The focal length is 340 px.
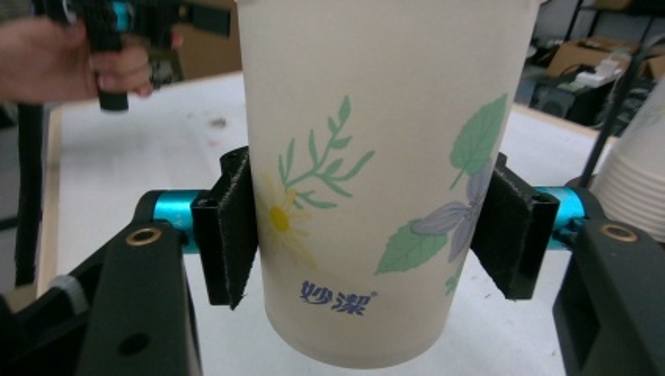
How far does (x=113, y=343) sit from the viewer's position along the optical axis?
0.149ft

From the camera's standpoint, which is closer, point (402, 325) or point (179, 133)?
point (402, 325)

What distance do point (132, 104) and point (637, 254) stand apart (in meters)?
0.56

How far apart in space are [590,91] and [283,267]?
5.715 feet

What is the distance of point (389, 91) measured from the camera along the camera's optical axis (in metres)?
0.06

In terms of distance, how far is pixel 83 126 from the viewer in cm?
42.9

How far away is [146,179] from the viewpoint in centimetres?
32.4

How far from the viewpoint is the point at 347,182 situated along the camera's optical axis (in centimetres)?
6.8

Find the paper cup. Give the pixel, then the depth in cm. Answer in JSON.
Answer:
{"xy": [377, 157], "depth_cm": 6.4}

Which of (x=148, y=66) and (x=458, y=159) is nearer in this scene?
(x=458, y=159)

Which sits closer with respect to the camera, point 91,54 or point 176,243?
point 176,243

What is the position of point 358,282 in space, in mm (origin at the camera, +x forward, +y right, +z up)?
(78, 6, -22)

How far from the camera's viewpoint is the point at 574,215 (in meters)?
0.07

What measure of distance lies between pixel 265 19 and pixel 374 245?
1.94 inches

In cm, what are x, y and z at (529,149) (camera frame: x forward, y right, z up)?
(35.9, 20.9, 4.0)

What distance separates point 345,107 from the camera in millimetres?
61

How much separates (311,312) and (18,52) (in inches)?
13.74

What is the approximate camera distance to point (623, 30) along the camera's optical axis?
2727 mm
